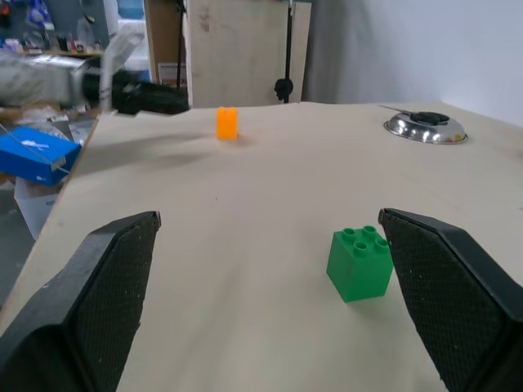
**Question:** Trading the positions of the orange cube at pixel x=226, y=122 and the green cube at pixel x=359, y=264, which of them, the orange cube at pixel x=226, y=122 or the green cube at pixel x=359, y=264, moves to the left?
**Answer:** The green cube.

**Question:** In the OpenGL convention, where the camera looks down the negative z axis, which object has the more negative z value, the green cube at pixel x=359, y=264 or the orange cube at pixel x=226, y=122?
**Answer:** The orange cube.

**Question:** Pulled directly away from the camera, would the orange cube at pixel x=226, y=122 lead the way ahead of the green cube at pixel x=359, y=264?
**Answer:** Yes.

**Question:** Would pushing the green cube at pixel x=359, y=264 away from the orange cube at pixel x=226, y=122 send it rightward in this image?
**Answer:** Yes.

